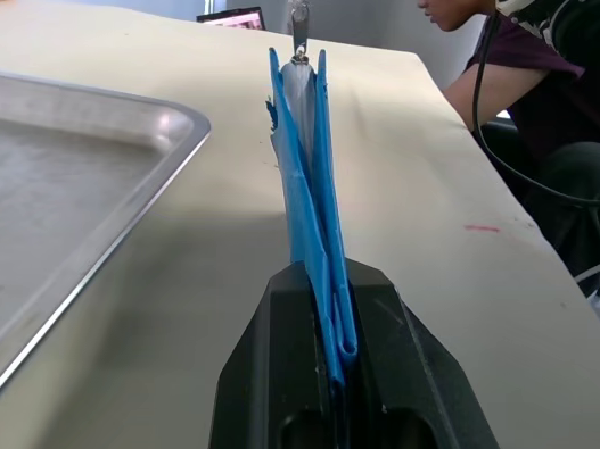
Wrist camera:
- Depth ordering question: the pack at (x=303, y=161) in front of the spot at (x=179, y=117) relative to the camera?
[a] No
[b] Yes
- b
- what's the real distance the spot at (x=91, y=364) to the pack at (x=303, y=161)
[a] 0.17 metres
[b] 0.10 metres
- b
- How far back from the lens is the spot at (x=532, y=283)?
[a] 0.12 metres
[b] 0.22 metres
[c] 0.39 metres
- b
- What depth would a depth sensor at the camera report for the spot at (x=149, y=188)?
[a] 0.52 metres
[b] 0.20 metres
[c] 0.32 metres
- b
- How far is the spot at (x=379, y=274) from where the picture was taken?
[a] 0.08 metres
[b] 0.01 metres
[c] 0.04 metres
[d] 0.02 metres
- a
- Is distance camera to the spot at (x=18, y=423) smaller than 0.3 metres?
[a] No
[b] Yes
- b
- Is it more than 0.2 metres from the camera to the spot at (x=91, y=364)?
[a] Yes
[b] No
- b
